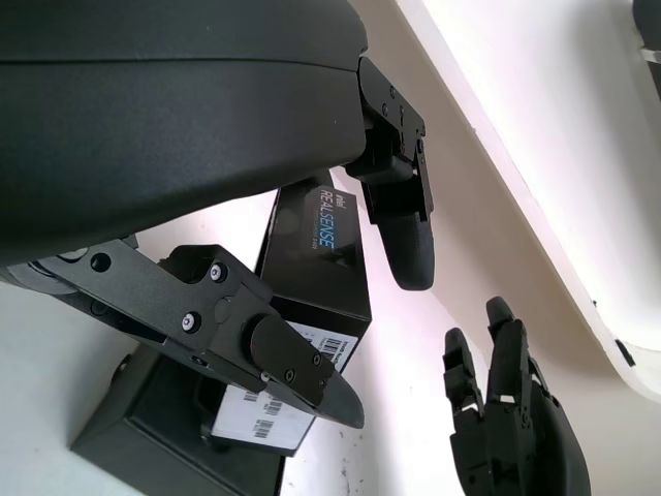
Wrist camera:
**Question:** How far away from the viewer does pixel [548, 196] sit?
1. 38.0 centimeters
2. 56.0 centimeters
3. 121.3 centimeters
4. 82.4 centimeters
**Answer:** 4.

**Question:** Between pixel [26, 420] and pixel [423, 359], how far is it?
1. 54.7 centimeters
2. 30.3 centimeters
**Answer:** 1.

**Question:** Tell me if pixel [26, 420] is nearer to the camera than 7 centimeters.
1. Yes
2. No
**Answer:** 2.

